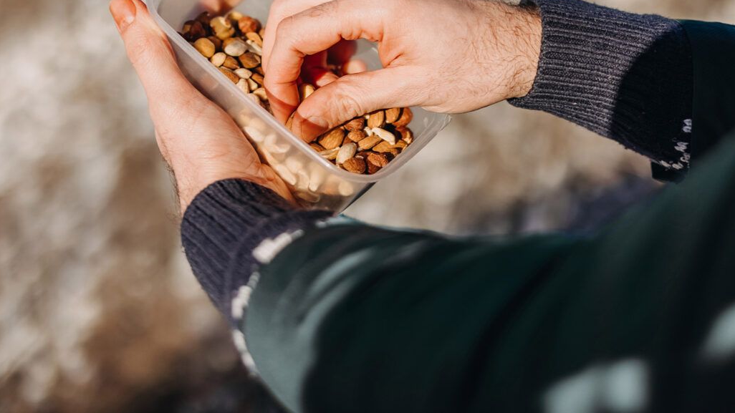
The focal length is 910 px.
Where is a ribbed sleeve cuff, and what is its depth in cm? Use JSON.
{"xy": [615, 74], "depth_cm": 47.3}
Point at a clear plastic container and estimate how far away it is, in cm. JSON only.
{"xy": [239, 106], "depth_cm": 46.8}
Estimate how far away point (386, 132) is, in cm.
47.5
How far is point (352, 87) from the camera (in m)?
0.450
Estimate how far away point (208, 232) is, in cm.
39.4
